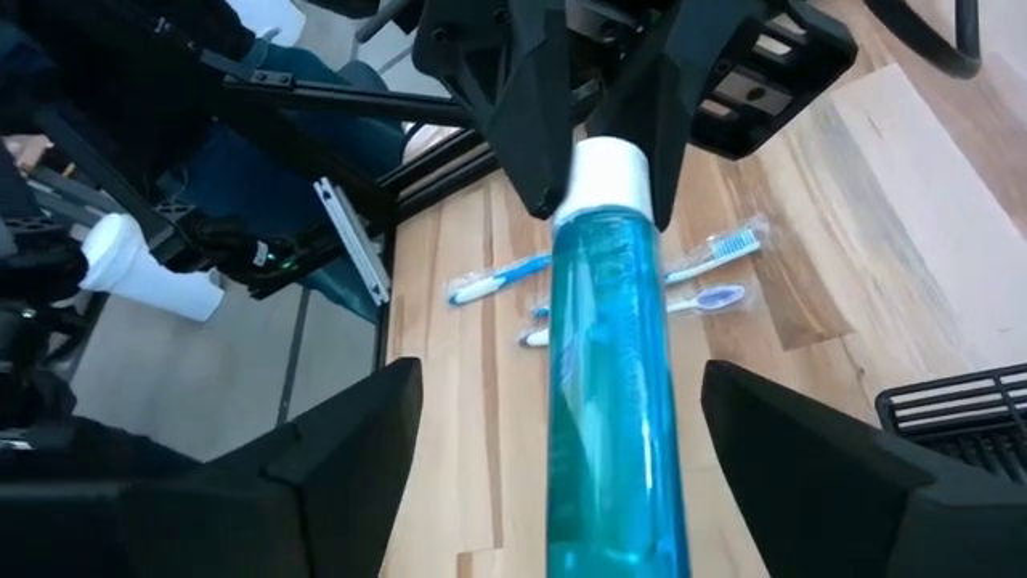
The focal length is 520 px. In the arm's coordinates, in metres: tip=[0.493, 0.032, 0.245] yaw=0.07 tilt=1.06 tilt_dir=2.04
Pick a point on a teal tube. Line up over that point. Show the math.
Teal tube: pixel (607, 386)
Spot straight below the gripper: (796, 532)
Gap right in the image ≈ 0.016 m (measured parallel to the ground, though from here the point appears left of the landing spot)
Gap up in the image ≈ -0.010 m (measured parallel to the ground, though from here the point appears above the landing spot)
Image right, in the arm's axes = (cos(yaw), sin(yaw)) = (cos(0.07), sin(0.07)) = (0.998, 0.070)
Image up, in the arm's axes = (-sin(yaw), cos(yaw)) = (-0.070, 0.998)
Move = gap right · image right + gap up · image up = 0.016 · (0.998, 0.070) + (-0.010) · (-0.070, 0.998) = (0.017, -0.009) m
New position = tip + move = (0.493, 0.032) + (0.017, -0.009) = (0.510, 0.023) m
Distance to move = √(0.017² + (-0.009)²) = 0.019 m
Lined up before moving (within 0.02 m)? 0.019 < 0.02, so yes
